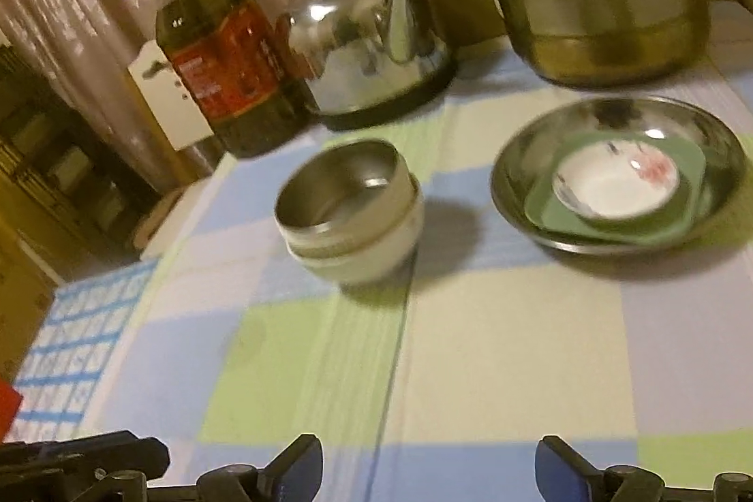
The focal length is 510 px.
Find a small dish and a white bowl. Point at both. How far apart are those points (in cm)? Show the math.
Small dish: at (617, 179), depth ~ 40.2 cm
White bowl: at (371, 262), depth ~ 39.5 cm
Difference in the image plane ~ 22.0 cm
Depth difference = 40.2 - 39.5 = 0.7 cm
Straight-line distance = sqrt(difference in the image plane**2 + depth difference**2) = sqrt(22.0**2 + 0.7**2) = 22.0 cm
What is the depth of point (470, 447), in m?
0.311
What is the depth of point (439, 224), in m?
0.460
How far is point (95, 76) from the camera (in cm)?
161.7
